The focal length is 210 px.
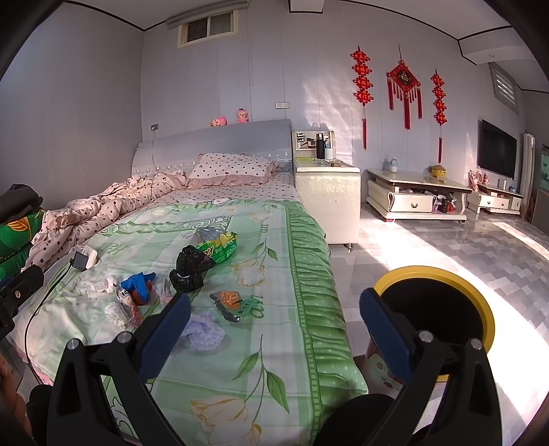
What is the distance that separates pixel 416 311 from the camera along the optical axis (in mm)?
383

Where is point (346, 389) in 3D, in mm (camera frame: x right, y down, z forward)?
(100, 216, 221)

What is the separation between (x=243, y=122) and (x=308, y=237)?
2085 millimetres

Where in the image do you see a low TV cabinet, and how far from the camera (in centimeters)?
(418, 198), 179.5 centimeters

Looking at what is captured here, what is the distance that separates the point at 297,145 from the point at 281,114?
500mm

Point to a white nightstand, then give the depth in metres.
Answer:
(327, 192), 1.372 metres

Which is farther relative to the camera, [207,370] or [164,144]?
[164,144]

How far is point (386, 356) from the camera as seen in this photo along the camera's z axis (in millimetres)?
71

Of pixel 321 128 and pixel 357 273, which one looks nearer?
pixel 357 273

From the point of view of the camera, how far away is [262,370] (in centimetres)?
23.7

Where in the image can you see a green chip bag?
[219,249]

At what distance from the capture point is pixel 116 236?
736mm

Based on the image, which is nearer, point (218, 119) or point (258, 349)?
point (258, 349)

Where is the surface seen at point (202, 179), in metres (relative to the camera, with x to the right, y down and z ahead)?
(-0.640, -0.479, 1.752)

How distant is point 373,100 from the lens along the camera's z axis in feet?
6.521

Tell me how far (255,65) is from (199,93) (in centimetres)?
76.6

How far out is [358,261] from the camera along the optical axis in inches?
54.30

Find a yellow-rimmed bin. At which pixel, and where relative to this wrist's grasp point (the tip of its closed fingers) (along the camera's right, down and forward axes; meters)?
(435, 308), offset (0.361, 0.131, 0.219)

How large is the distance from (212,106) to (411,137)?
2564 millimetres

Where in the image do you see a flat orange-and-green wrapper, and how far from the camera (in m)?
(232,304), 0.341 m

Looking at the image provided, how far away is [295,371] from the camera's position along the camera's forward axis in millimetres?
236

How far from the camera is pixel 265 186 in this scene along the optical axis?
154.2cm
